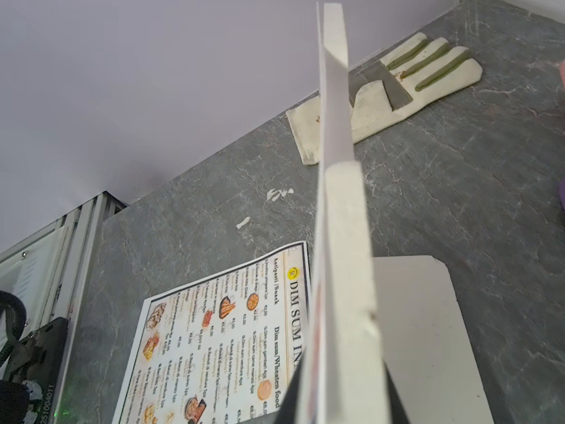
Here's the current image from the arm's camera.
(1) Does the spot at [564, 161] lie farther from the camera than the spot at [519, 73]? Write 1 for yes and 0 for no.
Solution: 0
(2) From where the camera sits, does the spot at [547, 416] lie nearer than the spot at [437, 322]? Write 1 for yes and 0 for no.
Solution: 1
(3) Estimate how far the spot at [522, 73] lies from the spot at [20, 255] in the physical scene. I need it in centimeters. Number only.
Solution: 79
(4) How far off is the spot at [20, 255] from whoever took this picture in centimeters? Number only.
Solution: 62
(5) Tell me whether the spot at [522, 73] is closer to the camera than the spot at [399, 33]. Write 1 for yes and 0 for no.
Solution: 1
